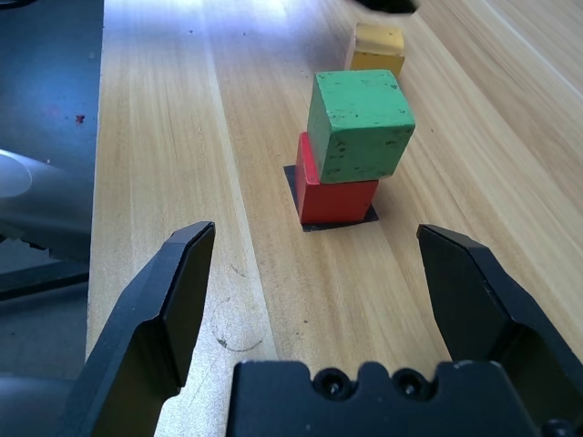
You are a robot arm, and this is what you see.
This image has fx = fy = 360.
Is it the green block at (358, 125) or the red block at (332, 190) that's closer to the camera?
The green block.

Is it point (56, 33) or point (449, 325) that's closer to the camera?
Point (449, 325).

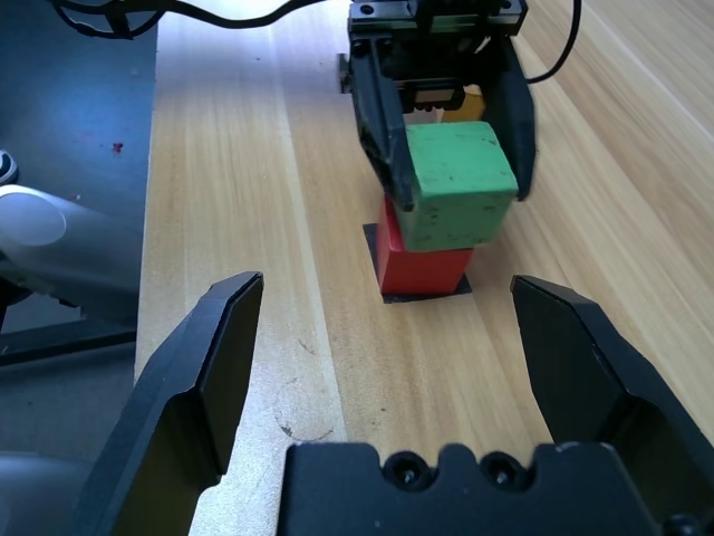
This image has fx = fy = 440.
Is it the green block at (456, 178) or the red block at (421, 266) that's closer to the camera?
The green block.

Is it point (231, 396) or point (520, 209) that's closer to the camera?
Point (231, 396).

